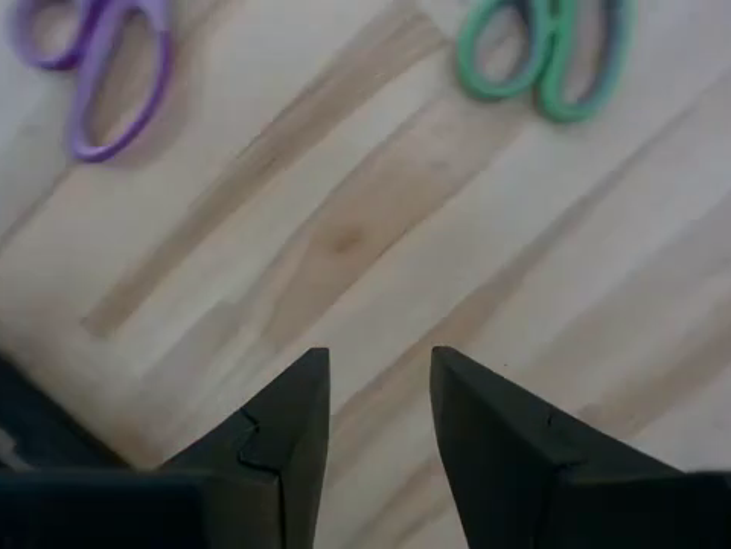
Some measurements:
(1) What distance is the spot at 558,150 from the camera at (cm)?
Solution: About 24 centimetres from the camera.
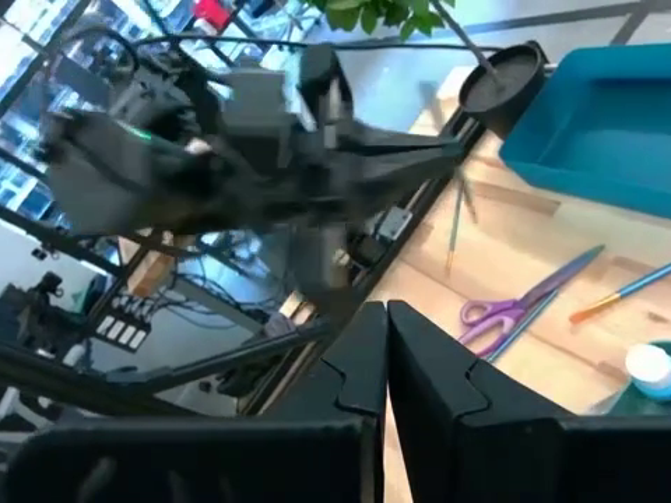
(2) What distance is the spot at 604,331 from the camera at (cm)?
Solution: About 45 centimetres from the camera.
